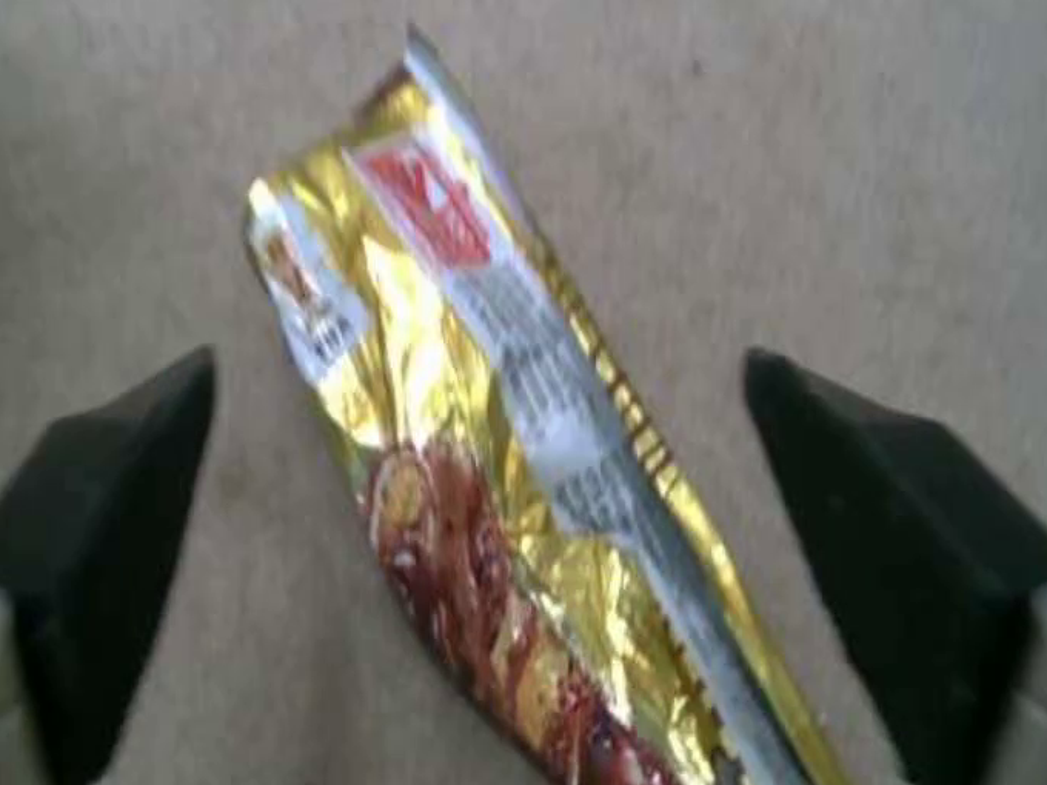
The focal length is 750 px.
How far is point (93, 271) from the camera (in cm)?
17.3
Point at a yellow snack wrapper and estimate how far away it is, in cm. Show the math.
Pixel: (539, 505)
Opposite edges: (395, 591), (661, 437)
Apparent span = sqrt((661 - 395)^2 + (591 - 437)^2) = 307 px
Real span ≈ 6.1 cm
Distance = focal length * real span / apparent span = 750 * 6.1 / 307 = 14.9 cm
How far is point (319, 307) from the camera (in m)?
0.159
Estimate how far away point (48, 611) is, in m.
0.080
